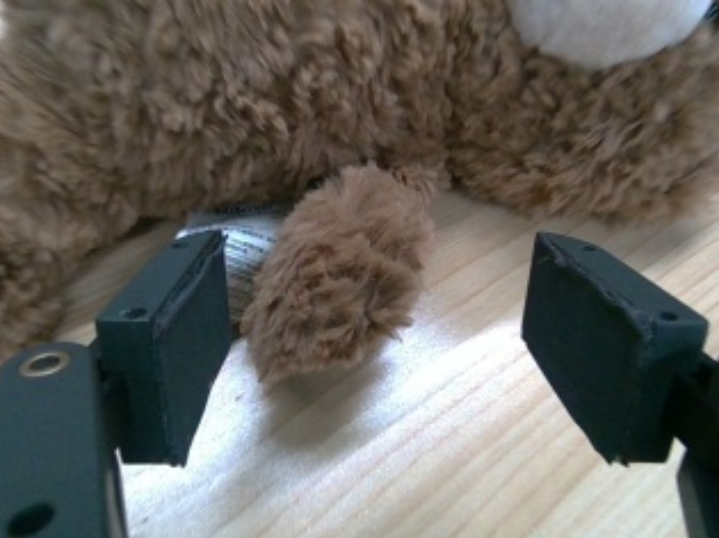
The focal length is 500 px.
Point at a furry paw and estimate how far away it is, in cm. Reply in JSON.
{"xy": [343, 274], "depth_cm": 11.3}
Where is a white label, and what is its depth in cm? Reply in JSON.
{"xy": [245, 233], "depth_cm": 14.5}
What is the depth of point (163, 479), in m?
0.14
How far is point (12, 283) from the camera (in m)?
0.12
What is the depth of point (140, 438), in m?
0.08
